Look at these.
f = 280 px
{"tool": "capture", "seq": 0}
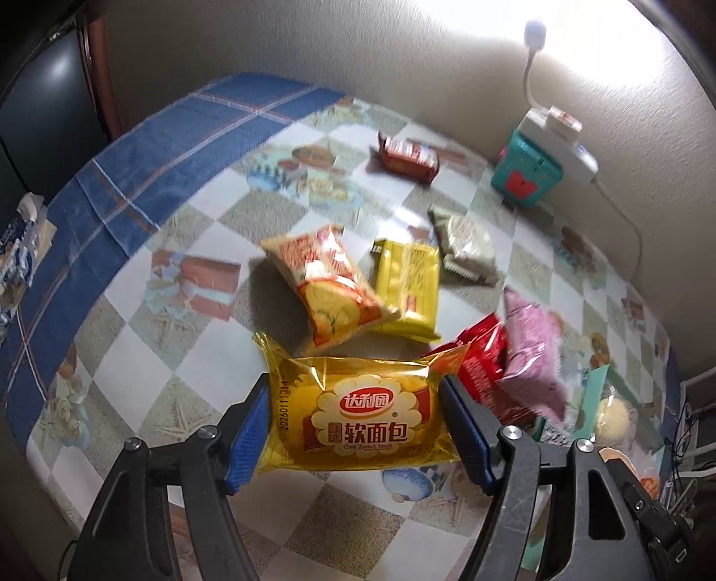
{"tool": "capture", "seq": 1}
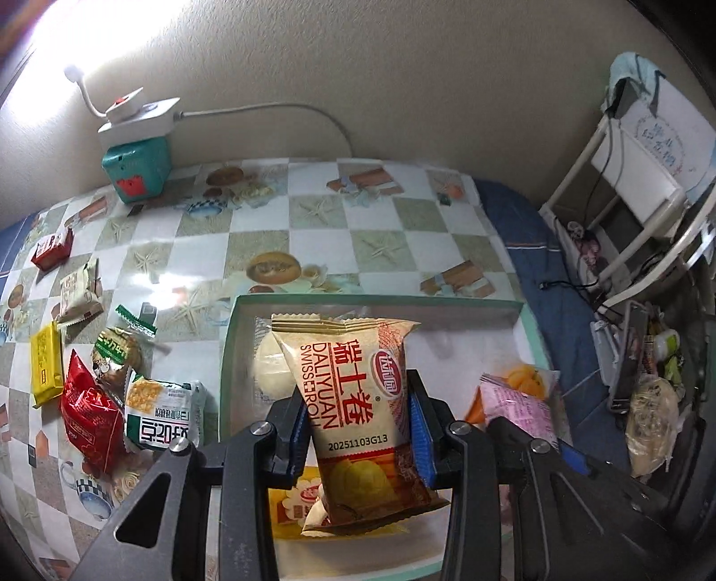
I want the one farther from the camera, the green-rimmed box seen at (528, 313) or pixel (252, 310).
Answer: The green-rimmed box seen at (528, 313).
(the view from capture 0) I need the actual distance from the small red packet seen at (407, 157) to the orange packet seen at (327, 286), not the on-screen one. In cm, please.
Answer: Around 19.5 cm.
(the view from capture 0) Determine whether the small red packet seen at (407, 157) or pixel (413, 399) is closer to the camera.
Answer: Pixel (413, 399).
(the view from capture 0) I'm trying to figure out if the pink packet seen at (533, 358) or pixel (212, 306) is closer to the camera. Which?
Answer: The pink packet seen at (533, 358).
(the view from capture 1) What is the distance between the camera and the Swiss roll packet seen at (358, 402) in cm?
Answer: Around 9.5 cm.
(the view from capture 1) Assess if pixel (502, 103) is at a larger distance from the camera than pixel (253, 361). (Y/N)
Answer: Y.
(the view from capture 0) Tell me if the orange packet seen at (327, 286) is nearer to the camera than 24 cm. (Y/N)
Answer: Y.
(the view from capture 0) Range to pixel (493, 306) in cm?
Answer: Around 23.4 cm.
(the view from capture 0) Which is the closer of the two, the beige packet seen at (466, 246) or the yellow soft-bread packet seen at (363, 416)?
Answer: The yellow soft-bread packet.
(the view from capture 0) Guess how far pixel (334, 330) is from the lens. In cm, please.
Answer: Around 16.4 cm.
